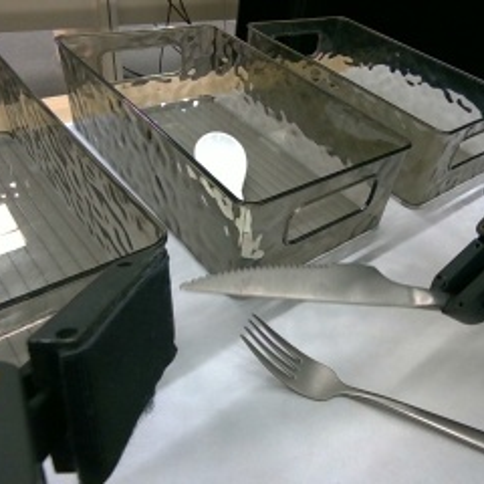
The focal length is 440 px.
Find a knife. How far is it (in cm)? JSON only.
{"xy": [319, 283], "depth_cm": 21.8}
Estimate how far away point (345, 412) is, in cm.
23.5
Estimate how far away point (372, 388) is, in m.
0.249
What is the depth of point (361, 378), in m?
0.253
